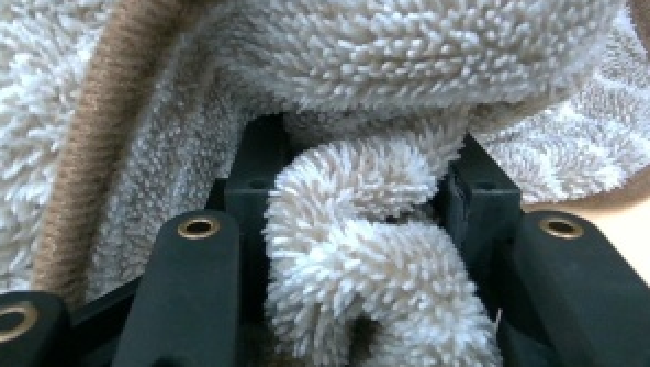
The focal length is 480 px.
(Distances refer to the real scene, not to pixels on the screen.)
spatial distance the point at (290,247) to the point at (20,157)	0.049 m
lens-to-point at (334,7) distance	0.070 m
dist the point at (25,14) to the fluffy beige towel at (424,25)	0.064 m
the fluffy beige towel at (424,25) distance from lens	0.068 m
